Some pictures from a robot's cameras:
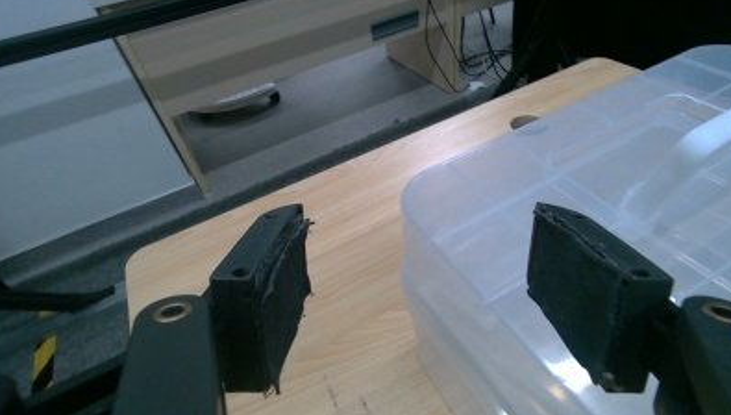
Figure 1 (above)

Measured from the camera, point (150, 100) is 1.27 metres away.
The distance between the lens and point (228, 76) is 1.36 metres.
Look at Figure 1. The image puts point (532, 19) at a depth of 1.40 metres.
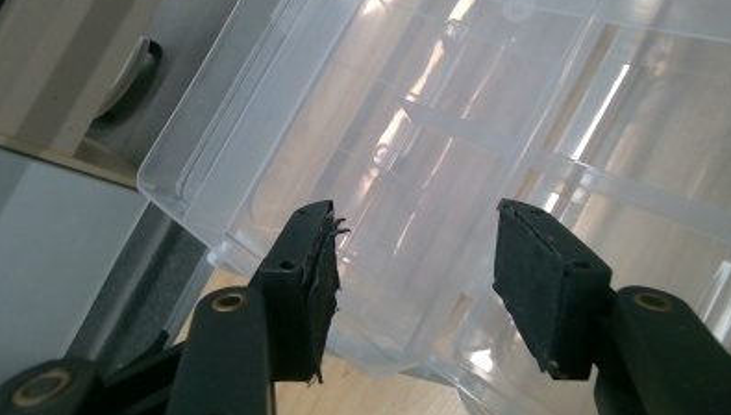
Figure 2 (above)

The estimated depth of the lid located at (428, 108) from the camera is 0.36 metres.
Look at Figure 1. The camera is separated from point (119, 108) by 1.23 metres.
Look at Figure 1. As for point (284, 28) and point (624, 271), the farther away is point (284, 28).
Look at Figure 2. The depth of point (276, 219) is 0.40 metres.
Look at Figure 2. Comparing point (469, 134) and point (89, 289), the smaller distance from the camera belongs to point (469, 134).
